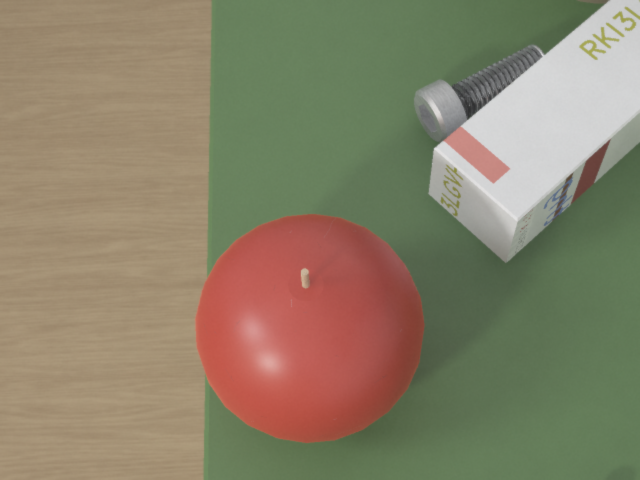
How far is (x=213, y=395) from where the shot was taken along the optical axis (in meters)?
0.445

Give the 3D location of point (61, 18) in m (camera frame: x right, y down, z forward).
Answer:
(-0.306, -0.262, 1.360)

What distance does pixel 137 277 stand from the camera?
47.59 inches

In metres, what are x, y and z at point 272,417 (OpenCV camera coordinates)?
(-0.016, 0.060, 0.389)

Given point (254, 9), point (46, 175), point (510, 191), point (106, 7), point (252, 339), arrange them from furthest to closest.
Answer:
point (106, 7) > point (46, 175) > point (254, 9) > point (510, 191) > point (252, 339)

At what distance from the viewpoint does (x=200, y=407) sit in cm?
114.4

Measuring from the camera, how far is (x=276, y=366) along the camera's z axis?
0.378m

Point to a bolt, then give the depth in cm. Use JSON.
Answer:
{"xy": [468, 93], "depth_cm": 48.1}

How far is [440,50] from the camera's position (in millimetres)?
513

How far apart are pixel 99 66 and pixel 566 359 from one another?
98.0cm

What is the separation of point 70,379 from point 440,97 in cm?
77.7

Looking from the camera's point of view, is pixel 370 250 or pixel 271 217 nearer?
pixel 370 250

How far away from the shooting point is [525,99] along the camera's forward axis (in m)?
0.455

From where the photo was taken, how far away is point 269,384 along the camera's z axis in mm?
380

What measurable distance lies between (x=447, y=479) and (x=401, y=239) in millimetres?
101

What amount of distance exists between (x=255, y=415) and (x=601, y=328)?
14.8 centimetres

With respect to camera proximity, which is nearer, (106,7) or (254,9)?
(254,9)

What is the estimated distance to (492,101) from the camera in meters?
0.455
